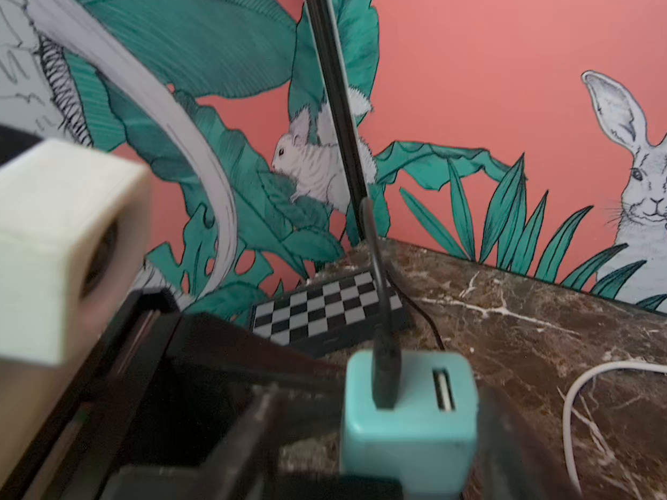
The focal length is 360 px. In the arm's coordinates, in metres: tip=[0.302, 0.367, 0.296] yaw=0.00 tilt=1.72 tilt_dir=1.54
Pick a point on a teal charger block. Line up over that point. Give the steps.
Teal charger block: at (411, 443)
Spot straight below the gripper: (379, 402)
Gap right in the image ~ 0.007 m
Gap up in the image ~ -0.008 m
Image right, in the arm's axes = (cos(yaw), sin(yaw)) = (cos(0.00), sin(0.00)) = (1.000, 0.000)
Image up, in the arm's axes = (-sin(yaw), cos(yaw)) = (0.000, 1.000)
Move = gap right * image right + gap up * image up = 0.007 * (1.000, 0.000) + (-0.008) * (0.000, 1.000) = (0.007, -0.008) m
Goal = tip + move = (0.302, 0.367) + (0.007, -0.008) = (0.309, 0.359) m
Distance to move = sqrt(0.007**2 + (-0.008)**2) = 0.011 m
Already lined up (within 0.02 m)? 0.011 < 0.02, so yes
